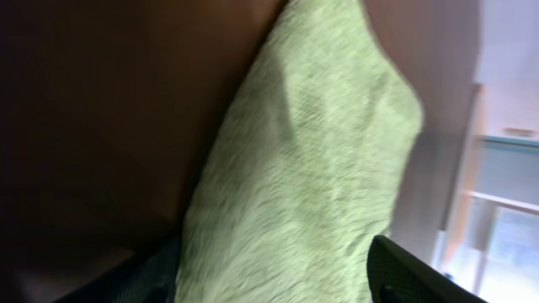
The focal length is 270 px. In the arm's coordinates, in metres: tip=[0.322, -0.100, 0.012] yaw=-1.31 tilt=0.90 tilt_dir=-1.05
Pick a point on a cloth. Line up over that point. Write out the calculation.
Cloth: pixel (290, 209)
Where the gripper would land: (222, 225)
Error right in the image ≈ 0.046 m
Error up in the image ≈ -0.009 m, ignoring height (the point only appears above the landing spot because of the viewpoint)
Image right, in the arm's axes = (cos(yaw), sin(yaw)) = (cos(-1.31), sin(-1.31)) = (0.258, -0.966)
Image up, in the arm's axes = (-sin(yaw), cos(yaw)) = (0.966, 0.258)
Move = error right · image right + error up · image up = 0.046 · (0.258, -0.966) + (-0.009) · (0.966, 0.258) = (0.003, -0.047) m
Target = tip + move = (0.322, -0.100) + (0.003, -0.047) = (0.325, -0.147) m
Length of the move = √(0.003² + (-0.047)²) = 0.047 m
Lined up before moving (within 0.02 m)? 0.047 ≥ 0.02, so no
